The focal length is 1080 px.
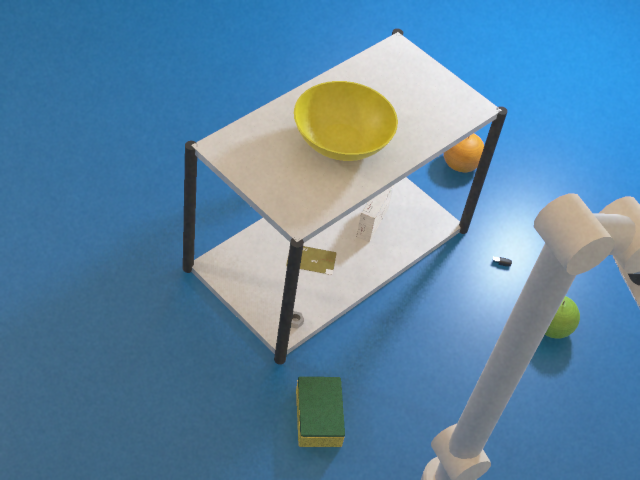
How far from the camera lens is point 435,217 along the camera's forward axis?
2.08 m

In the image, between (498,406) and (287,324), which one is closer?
(498,406)

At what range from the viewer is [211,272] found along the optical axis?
76.13 inches

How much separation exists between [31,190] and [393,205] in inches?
26.93

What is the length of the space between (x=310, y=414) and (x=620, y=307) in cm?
64.7

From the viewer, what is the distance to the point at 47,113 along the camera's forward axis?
7.084ft

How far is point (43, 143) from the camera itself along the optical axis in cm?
210.7

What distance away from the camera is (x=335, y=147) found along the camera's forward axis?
68.29 inches

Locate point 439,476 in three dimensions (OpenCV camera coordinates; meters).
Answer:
(0.185, 0.366, 1.676)

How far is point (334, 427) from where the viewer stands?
1.73 metres

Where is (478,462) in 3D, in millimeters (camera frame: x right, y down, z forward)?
(234, 329, 1601)

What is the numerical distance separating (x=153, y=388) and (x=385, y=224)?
1.809 feet

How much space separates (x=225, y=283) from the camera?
1.92 metres

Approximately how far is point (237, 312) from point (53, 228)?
384mm

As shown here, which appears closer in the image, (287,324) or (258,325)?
(287,324)

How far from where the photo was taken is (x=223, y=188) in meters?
2.08

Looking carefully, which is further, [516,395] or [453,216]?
[453,216]
